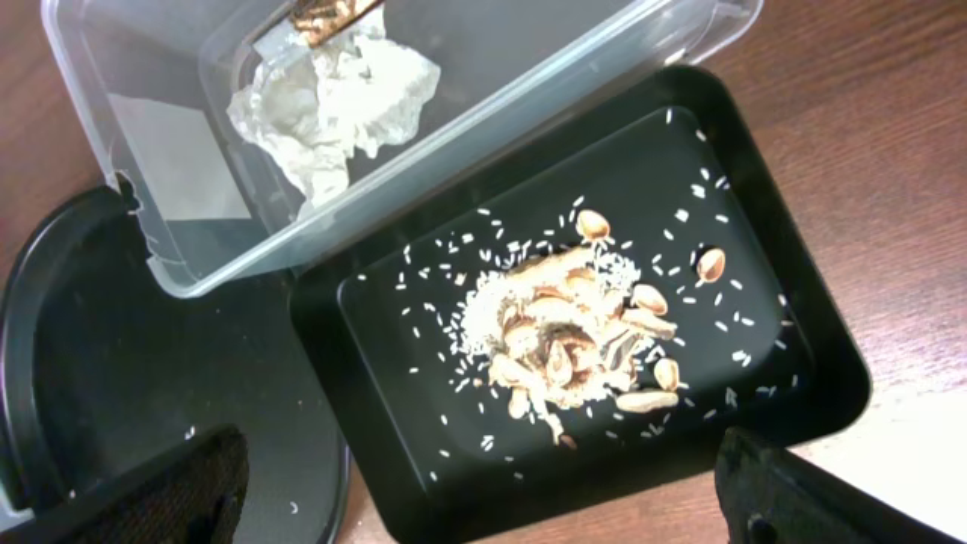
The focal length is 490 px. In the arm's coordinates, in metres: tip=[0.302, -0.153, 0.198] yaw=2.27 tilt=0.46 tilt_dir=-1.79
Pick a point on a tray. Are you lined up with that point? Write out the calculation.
Tray: pixel (659, 142)
Going straight down, the gripper lands at: (580, 310)
Error right in the picture ≈ 0.042 m
Error up in the picture ≈ 0.094 m
Picture right, in the arm's axes = (cos(yaw), sin(yaw)) = (cos(2.27), sin(2.27)) = (-0.644, 0.765)
Picture up, in the arm's axes = (-sin(yaw), cos(yaw)) = (-0.765, -0.644)
Move = error right * picture right + error up * picture up = 0.042 * (-0.644, 0.765) + 0.094 * (-0.765, -0.644) = (-0.099, -0.028) m
Target = tip + move = (0.302, -0.153) + (-0.099, -0.028) = (0.203, -0.181) m
Length of the move = sqrt((-0.099)^2 + (-0.028)^2) = 0.103 m
Lined up (within 0.02 m)? 0.103 >= 0.02, so no
